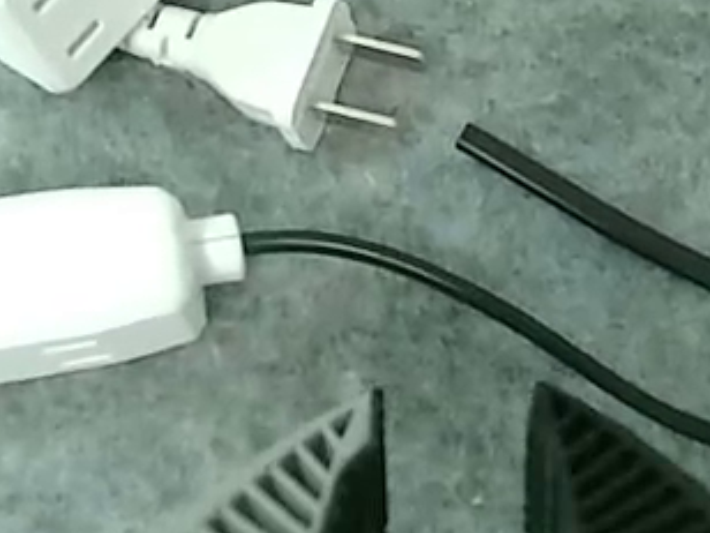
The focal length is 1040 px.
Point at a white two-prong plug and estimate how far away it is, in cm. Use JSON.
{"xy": [275, 56], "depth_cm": 17.0}
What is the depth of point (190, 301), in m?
0.149
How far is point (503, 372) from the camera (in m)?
0.171
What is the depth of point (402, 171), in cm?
18.0
